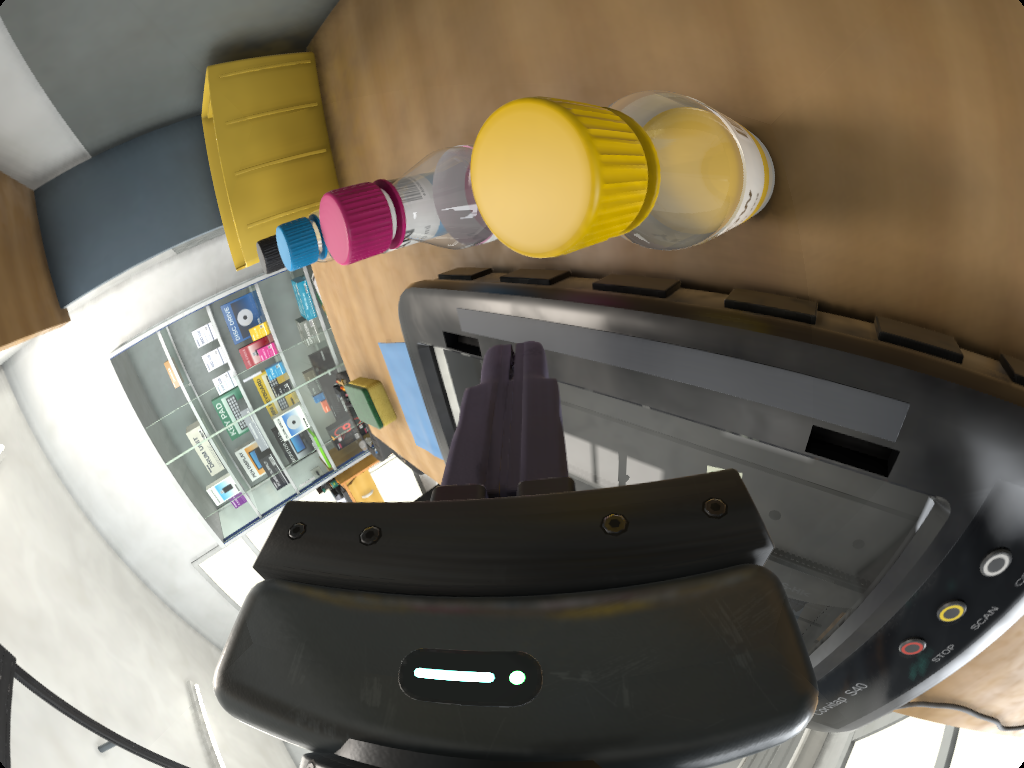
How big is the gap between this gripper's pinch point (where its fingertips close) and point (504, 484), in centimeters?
7.4

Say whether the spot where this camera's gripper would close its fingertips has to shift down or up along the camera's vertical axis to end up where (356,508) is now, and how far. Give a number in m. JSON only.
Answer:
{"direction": "down", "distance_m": 0.029}

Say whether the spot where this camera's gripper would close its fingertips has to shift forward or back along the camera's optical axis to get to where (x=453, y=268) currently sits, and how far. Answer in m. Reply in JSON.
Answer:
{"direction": "forward", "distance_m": 0.130}

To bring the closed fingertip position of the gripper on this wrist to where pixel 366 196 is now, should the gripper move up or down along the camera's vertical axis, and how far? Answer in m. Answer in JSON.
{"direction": "up", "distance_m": 0.054}

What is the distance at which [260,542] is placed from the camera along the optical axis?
2.362 m

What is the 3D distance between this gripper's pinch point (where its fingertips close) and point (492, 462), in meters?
0.067

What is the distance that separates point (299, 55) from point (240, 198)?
0.592ft

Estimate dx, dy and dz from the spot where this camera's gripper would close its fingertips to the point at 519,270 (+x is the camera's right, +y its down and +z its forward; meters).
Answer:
(0.002, -0.064, 0.069)

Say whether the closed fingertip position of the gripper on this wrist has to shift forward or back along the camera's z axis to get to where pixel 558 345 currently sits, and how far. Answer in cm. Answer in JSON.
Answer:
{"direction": "forward", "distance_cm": 2.2}

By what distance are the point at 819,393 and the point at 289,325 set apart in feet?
8.939

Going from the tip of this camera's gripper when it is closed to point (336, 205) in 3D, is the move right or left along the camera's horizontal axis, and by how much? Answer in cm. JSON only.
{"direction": "left", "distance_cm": 5.6}

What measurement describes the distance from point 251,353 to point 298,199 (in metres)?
2.208

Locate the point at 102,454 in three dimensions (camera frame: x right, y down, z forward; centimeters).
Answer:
(-261.6, 45.0, 140.7)

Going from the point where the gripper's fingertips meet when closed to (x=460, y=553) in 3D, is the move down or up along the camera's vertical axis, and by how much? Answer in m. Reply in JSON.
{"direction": "down", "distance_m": 0.032}

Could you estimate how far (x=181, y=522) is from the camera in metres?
1.878

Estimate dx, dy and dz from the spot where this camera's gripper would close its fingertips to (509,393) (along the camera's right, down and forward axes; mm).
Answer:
(-4, 7, -37)

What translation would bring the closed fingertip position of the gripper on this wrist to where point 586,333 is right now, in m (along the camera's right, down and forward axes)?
(0.029, -0.017, 0.007)

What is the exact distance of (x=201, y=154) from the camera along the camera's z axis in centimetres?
33.9

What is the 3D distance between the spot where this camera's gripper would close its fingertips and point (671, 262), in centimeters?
9.0

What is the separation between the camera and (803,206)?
0.354 feet
